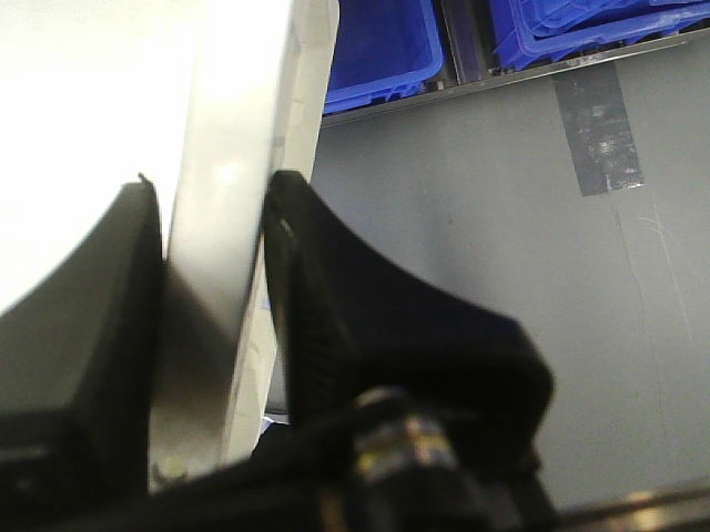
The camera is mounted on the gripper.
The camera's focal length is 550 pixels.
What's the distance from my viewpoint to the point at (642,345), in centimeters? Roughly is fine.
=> Approximately 100 cm
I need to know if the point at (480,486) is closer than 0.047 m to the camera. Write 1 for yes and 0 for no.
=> 0
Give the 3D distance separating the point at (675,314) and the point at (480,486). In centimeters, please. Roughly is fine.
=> Approximately 111 cm
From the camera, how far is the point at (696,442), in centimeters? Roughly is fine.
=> Approximately 102 cm
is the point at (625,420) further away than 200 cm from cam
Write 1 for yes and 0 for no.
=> 0
